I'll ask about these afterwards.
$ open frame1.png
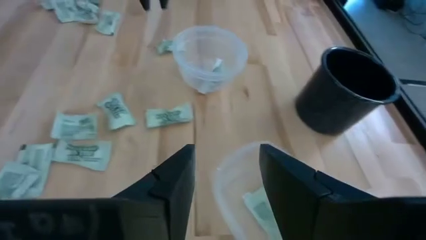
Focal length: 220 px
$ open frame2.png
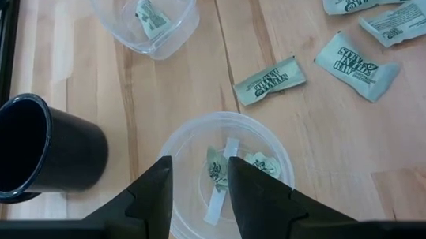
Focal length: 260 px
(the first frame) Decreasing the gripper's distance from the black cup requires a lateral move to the right.
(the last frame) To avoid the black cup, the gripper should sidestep right.
